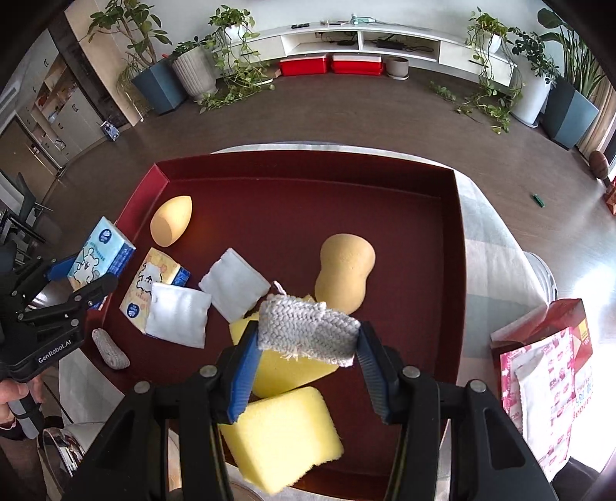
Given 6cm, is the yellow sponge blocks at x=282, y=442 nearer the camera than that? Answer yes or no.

No.

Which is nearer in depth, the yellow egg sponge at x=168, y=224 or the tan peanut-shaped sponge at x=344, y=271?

The tan peanut-shaped sponge.

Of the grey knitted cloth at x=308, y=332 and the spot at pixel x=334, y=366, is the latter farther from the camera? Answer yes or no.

Yes.

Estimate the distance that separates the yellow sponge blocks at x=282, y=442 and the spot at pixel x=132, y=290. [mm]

195mm.

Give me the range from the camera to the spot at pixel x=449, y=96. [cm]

98.3cm.

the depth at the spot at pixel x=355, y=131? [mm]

946mm.

